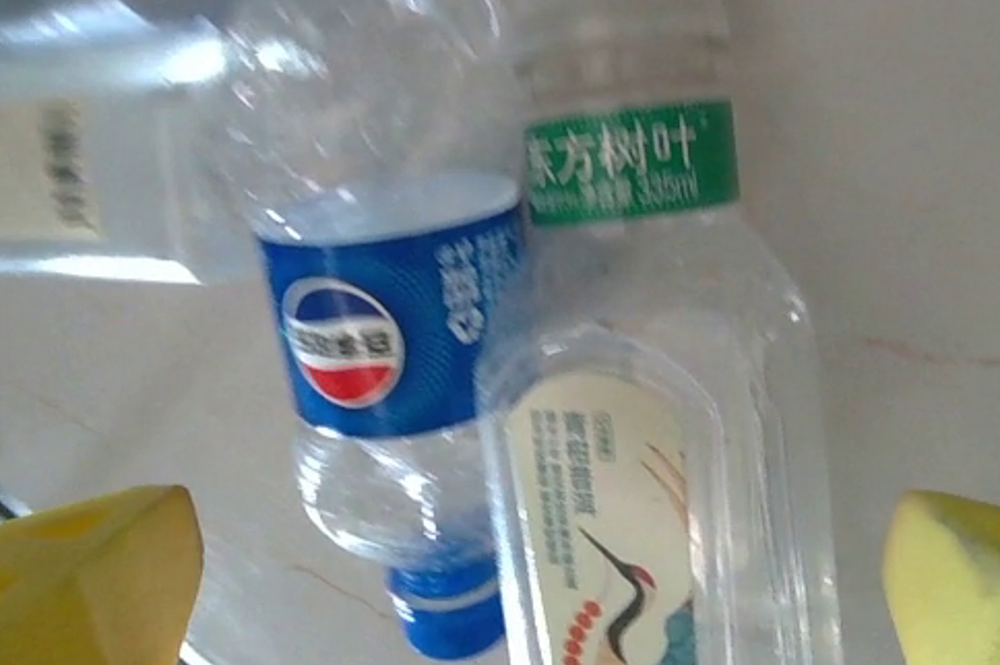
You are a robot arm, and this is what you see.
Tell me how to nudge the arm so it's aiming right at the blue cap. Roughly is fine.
Left by 1 inch, down by 4 inches

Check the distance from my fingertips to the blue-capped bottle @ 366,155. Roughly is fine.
3 inches

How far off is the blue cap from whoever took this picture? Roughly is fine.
7 inches

